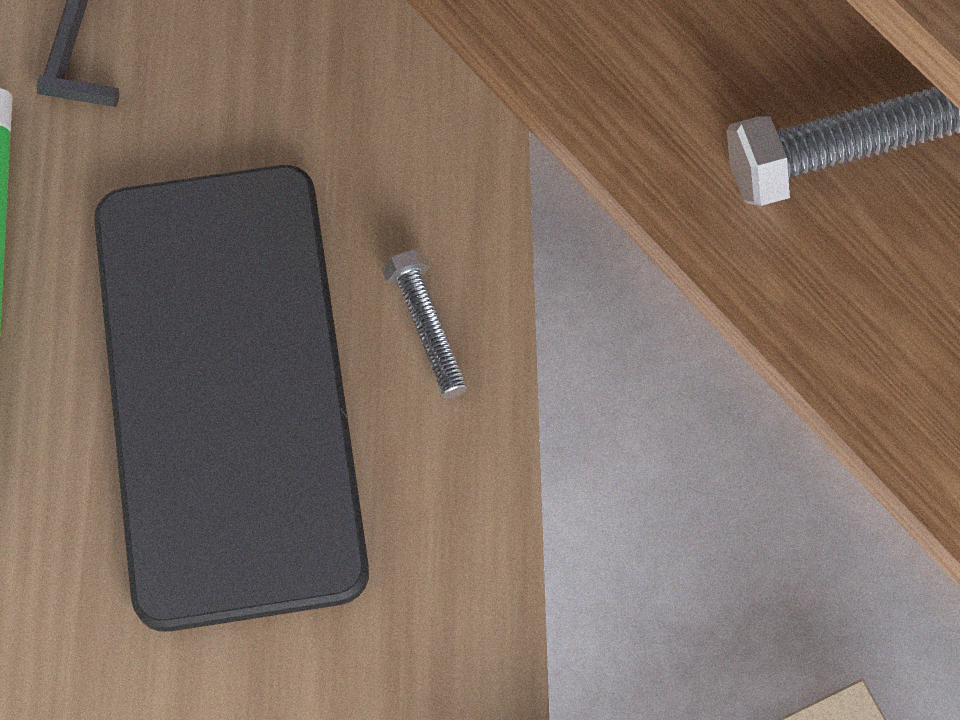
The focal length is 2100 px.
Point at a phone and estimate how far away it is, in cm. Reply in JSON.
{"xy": [228, 400], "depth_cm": 62.5}
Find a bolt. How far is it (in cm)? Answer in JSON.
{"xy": [425, 318], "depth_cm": 63.3}
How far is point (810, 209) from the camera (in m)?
0.640
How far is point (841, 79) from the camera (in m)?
0.657
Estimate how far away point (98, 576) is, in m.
0.613
